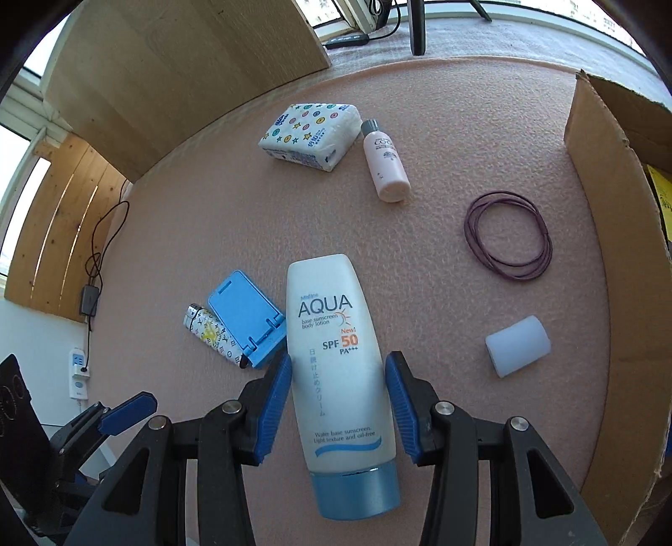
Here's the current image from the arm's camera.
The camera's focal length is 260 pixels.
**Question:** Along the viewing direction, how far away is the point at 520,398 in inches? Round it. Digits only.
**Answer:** 4

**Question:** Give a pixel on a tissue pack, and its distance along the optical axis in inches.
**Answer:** 312,135, 6 inches

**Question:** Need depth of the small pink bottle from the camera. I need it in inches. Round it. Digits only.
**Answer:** 5

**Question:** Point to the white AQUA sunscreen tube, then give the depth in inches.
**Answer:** 336,357, 4 inches

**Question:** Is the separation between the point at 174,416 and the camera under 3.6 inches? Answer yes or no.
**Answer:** no

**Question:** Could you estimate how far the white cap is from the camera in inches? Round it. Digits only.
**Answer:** 4

